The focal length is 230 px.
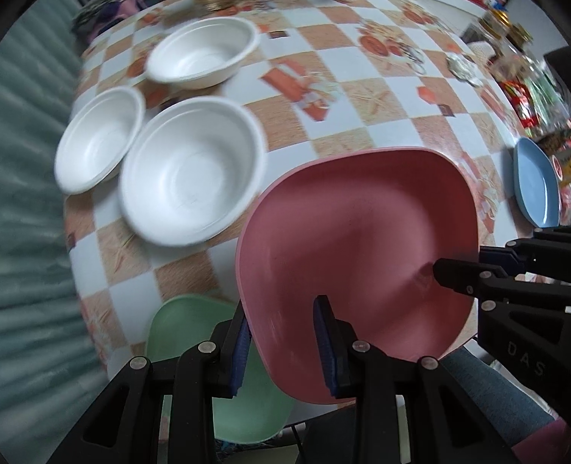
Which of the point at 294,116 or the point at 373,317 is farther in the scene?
the point at 294,116

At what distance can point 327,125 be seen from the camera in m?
0.223

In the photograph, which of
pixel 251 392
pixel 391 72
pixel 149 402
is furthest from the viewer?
pixel 391 72

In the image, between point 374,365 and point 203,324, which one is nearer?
point 374,365

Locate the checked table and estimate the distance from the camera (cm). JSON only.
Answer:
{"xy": [364, 99], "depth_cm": 22.8}

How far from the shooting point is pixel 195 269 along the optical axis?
201mm

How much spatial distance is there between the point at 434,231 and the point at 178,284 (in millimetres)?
217

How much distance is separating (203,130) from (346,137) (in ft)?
0.475

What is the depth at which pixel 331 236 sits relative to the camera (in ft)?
0.435

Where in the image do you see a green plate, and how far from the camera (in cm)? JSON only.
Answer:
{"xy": [183, 326], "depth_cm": 19.2}

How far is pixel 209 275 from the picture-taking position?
0.659 ft

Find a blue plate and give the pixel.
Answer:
(534, 186)

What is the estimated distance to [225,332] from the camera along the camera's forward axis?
0.280 feet

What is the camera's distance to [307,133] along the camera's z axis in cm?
22.1

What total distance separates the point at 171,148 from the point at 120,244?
0.375 ft

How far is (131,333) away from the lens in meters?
0.191

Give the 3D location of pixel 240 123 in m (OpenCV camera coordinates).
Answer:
(-0.040, -0.100, 0.194)

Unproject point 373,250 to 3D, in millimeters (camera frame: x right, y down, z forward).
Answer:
(53, 11, 134)

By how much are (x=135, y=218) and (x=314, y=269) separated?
6.61 inches

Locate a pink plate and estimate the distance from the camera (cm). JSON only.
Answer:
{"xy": [364, 232], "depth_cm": 13.3}

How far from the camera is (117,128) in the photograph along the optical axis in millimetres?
212
